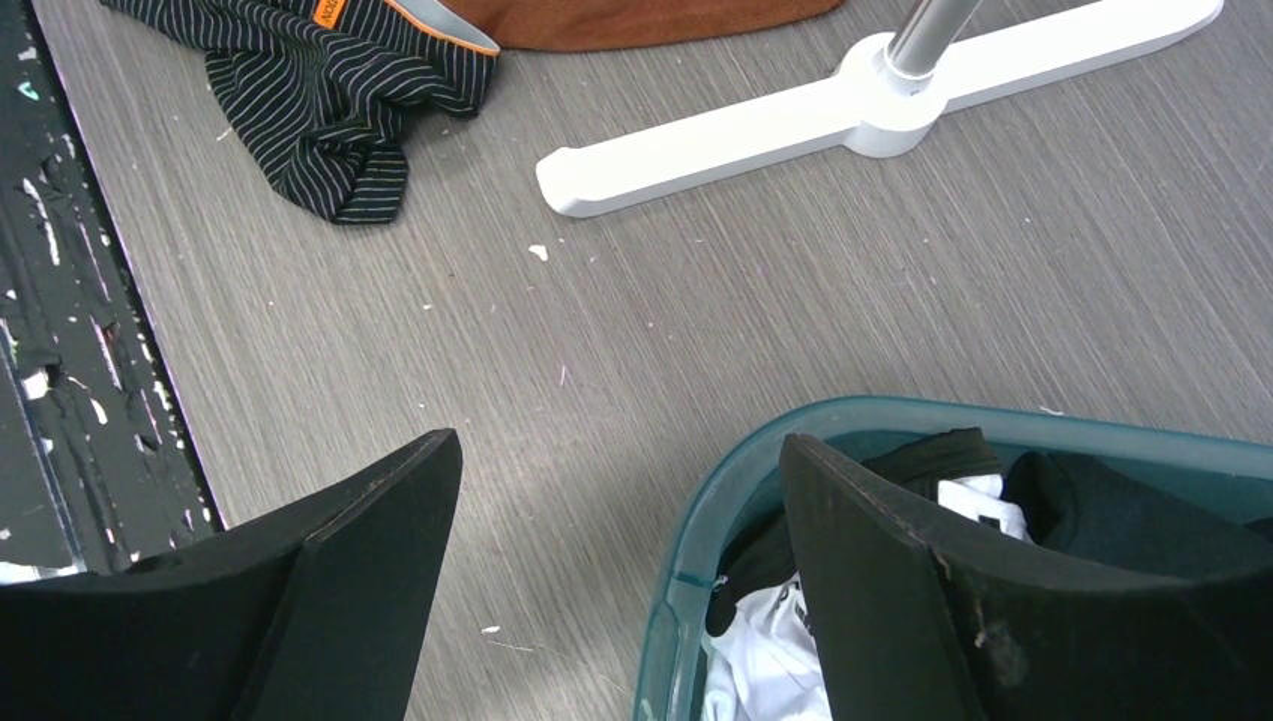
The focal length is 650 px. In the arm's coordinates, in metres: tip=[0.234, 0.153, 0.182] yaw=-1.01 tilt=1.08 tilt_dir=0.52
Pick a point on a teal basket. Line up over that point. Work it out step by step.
Teal basket: pixel (1209, 469)
Where the gripper would land: (599, 476)
Error right in the picture ≈ 0.227 m
Error up in the picture ≈ -0.002 m
Picture right, in the arm's axes = (cos(yaw), sin(yaw)) = (cos(-1.01), sin(-1.01)) = (0.532, -0.847)
Picture up, in the arm's axes = (-sin(yaw), cos(yaw)) = (0.847, 0.532)
Move = error right × picture right + error up × picture up = 0.227 × (0.532, -0.847) + (-0.002) × (0.847, 0.532) = (0.119, -0.193) m
Goal = tip + move = (0.234, 0.153) + (0.119, -0.193) = (0.353, -0.040) m
Length of the move = √(0.119² + (-0.193)²) = 0.227 m
Lined up before the move (within 0.02 m)? 0.227 ≥ 0.02, so no
